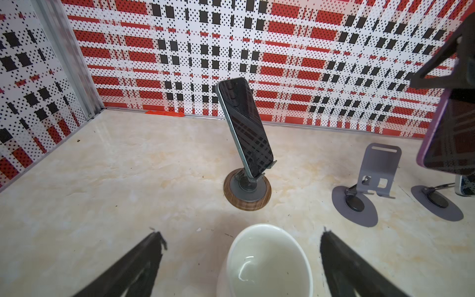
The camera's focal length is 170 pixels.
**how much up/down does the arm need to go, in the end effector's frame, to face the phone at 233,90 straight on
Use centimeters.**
Up by 4.6 centimetres.

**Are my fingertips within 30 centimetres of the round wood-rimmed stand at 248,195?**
Yes.

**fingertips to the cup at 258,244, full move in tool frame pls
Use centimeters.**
Right by 2.1 centimetres, down by 9.4 centimetres and forward by 6.2 centimetres.

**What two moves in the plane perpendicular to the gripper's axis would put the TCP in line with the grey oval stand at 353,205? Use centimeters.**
Right by 22.2 centimetres and down by 15.4 centimetres.

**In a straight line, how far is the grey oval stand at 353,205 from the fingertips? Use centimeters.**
32.3 centimetres.

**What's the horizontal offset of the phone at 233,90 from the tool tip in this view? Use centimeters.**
Left by 1.0 centimetres.

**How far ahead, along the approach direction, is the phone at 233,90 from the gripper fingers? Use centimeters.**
20.0 centimetres.

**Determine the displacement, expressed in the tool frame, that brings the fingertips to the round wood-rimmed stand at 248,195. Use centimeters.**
Right by 1.6 centimetres, down by 12.4 centimetres and forward by 17.2 centimetres.

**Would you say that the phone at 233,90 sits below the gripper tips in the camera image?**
No.

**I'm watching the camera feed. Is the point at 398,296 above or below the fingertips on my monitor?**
Below.

